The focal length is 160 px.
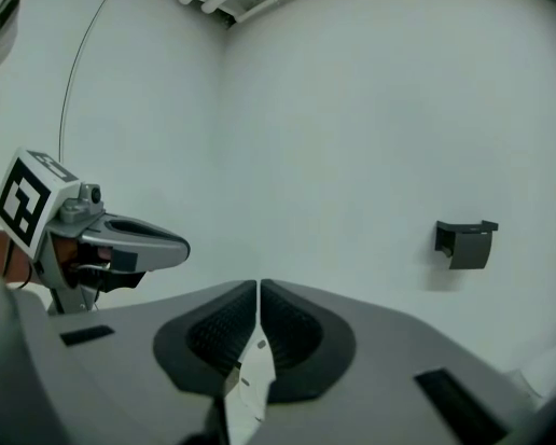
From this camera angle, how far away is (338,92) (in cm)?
52.5

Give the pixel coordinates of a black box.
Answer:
(467, 241)

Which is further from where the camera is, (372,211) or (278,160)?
(278,160)

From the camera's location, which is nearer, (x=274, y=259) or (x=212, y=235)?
(x=274, y=259)

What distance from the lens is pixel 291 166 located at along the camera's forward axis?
66.6 cm

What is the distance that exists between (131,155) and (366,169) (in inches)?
36.72

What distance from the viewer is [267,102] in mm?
687

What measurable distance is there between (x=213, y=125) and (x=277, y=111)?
44.6 cm

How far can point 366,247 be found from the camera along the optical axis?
554 mm

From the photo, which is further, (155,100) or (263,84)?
(263,84)

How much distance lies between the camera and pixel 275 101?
26.23 inches

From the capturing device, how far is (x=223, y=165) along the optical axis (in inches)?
34.17

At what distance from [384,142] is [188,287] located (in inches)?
43.90

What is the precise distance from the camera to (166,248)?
127 mm

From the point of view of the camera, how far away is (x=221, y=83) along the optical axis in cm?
83.9

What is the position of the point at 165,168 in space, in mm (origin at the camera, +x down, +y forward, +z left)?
(-246, 630, 531)

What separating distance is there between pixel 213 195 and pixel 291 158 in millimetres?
518

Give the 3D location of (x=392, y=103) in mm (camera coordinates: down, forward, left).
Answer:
(-407, 439, -433)
